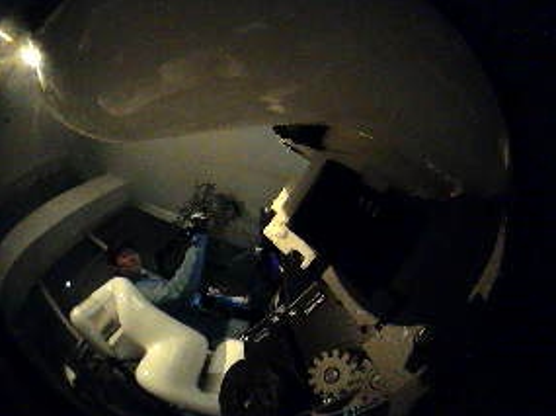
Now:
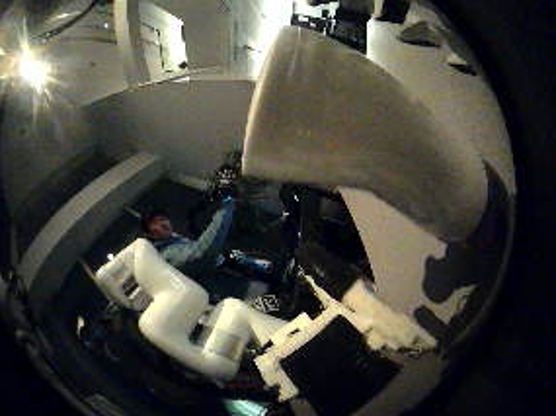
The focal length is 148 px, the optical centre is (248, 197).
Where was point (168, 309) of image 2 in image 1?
[169, 358]
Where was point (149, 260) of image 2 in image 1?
[134, 303]
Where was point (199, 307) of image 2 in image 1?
[201, 354]
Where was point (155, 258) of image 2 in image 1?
[141, 302]
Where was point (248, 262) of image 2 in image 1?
[226, 300]
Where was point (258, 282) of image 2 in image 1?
[237, 319]
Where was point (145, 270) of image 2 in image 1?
[131, 314]
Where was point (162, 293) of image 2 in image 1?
[158, 342]
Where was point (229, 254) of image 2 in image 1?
[205, 293]
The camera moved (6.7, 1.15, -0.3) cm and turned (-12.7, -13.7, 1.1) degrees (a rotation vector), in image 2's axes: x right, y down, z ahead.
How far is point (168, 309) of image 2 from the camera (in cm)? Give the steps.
Same point in image 1: (169, 358)
Lens distortion: too large to triangulate
Depth by eye ≈ 20.3 cm
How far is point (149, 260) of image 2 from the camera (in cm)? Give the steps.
Same point in image 1: (134, 303)
Lens distortion: too large to triangulate
Depth by eye ≈ 26.4 cm
